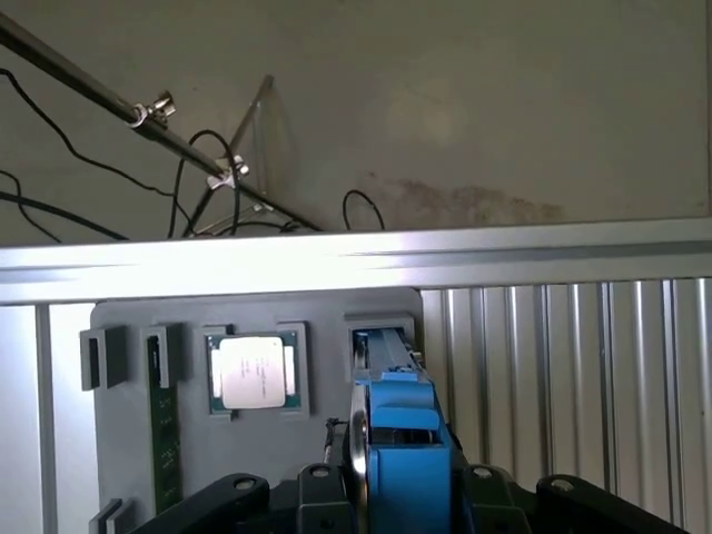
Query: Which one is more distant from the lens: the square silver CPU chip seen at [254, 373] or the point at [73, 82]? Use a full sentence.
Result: In this photo, of the square silver CPU chip seen at [254, 373] and the point at [73, 82], the more distant one is the point at [73, 82].
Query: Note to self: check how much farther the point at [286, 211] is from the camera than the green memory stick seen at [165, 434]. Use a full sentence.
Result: From the camera, the point at [286, 211] is more distant than the green memory stick seen at [165, 434] by 726 millimetres.
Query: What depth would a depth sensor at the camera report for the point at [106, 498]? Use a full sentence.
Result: Seen from the camera, the point at [106, 498] lies at a depth of 271 millimetres.
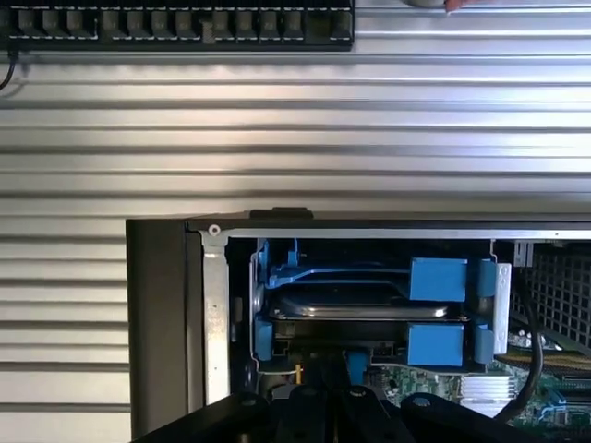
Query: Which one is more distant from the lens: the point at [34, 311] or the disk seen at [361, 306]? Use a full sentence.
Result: In this photo, of the point at [34, 311] and the disk seen at [361, 306], the more distant one is the point at [34, 311].
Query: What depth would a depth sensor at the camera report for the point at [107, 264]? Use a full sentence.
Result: Seen from the camera, the point at [107, 264] lies at a depth of 338 millimetres.
